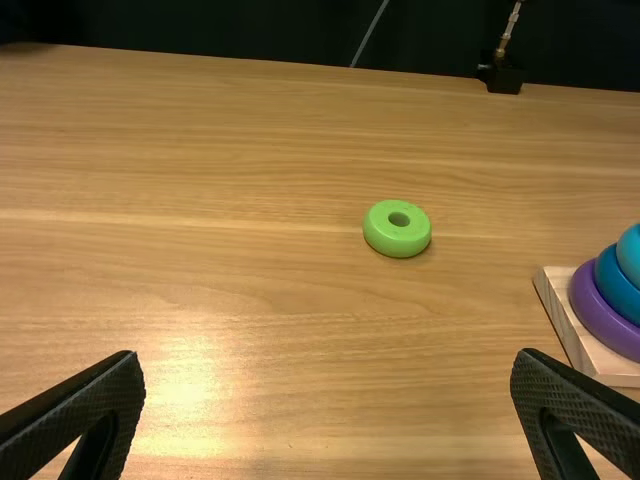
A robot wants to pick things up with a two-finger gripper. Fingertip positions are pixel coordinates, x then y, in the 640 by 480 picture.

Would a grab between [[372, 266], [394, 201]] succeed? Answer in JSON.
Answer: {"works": true}

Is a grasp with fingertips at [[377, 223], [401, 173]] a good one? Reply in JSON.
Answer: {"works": false, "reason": "finger_hits_object"}

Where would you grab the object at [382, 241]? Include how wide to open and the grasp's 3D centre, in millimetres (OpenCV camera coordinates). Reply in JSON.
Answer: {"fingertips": [[350, 221], [441, 247]], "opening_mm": 74, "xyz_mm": [56, -3, 307]}

